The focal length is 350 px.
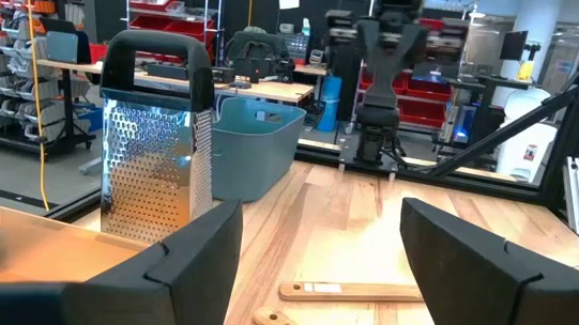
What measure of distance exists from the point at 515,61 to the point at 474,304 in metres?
4.32

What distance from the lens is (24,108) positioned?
272.9 cm

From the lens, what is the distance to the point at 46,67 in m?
2.65

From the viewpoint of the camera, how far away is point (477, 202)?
2.213ft

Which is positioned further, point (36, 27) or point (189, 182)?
point (36, 27)

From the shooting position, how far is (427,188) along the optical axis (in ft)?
2.33

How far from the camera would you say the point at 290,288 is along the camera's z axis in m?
0.37

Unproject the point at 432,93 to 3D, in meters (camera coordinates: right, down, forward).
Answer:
(1.867, -0.900, 4.475)

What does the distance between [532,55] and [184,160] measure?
4175 millimetres

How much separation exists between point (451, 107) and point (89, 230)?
445.2 cm

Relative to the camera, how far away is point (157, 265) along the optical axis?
0.06 meters

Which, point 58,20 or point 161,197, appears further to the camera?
point 58,20

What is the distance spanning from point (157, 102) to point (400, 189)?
506 mm

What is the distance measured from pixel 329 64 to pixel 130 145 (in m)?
4.40

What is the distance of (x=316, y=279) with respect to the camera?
0.40m

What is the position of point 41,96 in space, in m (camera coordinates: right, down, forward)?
(-1.947, -0.516, 2.693)

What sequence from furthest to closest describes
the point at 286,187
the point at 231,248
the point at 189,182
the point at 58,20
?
the point at 58,20, the point at 286,187, the point at 189,182, the point at 231,248

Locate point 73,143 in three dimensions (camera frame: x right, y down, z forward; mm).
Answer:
(-1881, -163, 3000)

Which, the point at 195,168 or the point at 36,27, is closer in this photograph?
the point at 195,168

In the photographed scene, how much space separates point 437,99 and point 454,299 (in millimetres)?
4844

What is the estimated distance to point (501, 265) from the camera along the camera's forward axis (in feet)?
0.21

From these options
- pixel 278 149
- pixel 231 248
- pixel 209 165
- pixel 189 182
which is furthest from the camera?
pixel 278 149

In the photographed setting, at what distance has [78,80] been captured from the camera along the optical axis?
2.94 m
